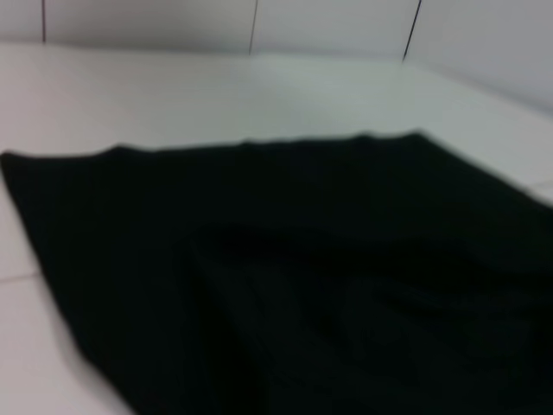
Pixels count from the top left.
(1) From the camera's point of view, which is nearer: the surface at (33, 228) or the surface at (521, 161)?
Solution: the surface at (33, 228)
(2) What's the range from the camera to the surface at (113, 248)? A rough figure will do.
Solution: approx. 15 inches
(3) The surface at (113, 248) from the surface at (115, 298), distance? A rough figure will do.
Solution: approx. 2 inches
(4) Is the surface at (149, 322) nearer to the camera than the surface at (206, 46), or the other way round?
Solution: the surface at (149, 322)
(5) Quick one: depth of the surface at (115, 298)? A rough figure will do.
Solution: approx. 13 inches
